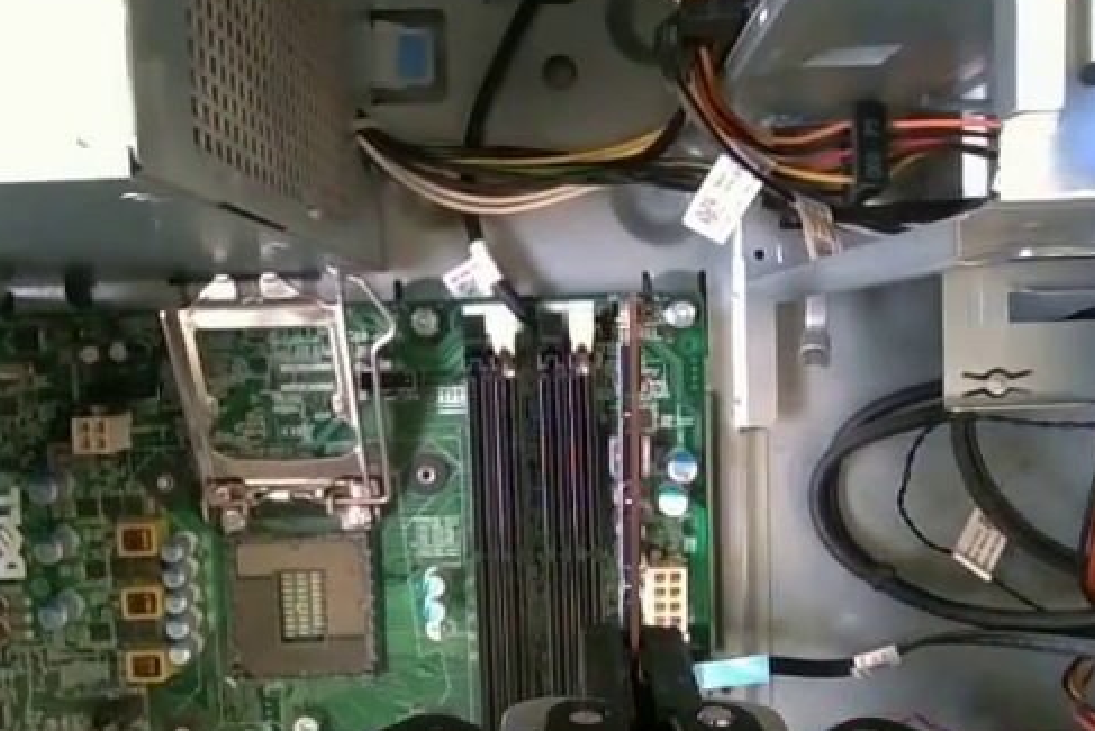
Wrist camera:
Should the operator aim the camera further right or left to frame the square chip socket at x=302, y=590 in the middle?
Left
After a left-right mirror of this image, would the square chip socket sit in the left or right half?
Right
